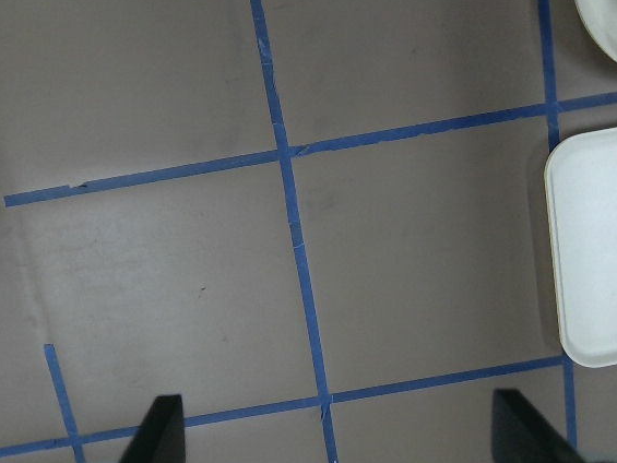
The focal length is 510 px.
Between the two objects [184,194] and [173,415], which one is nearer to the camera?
[173,415]

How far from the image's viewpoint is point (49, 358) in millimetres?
470

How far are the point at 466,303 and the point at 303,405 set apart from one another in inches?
7.22

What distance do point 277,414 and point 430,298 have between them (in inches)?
7.23

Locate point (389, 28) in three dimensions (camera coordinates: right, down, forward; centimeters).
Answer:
(6.8, -17.0, 42.3)

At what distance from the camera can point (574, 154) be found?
0.450 metres

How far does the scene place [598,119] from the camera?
1.467 feet

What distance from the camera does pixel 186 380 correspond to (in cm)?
48.1

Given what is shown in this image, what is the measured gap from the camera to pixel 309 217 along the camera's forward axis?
1.489ft

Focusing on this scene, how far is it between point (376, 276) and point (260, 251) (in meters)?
0.108

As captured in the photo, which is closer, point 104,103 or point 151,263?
point 104,103

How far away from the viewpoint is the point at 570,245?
46.8 cm

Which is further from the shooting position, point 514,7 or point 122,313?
point 122,313

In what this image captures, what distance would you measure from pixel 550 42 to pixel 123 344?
46.3 cm

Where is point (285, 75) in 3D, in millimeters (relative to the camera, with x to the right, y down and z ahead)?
(-19, -132, 427)

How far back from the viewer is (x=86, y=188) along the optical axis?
1.441 ft

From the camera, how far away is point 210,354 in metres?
0.477

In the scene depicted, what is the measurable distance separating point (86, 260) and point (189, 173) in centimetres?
12.3

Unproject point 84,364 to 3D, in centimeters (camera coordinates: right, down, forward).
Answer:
(-20.9, 12.4, 47.3)

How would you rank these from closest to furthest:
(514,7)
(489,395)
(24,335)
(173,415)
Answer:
(173,415) → (514,7) → (24,335) → (489,395)

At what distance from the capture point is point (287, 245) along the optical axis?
0.458 metres

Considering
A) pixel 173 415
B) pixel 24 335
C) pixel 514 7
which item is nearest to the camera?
pixel 173 415
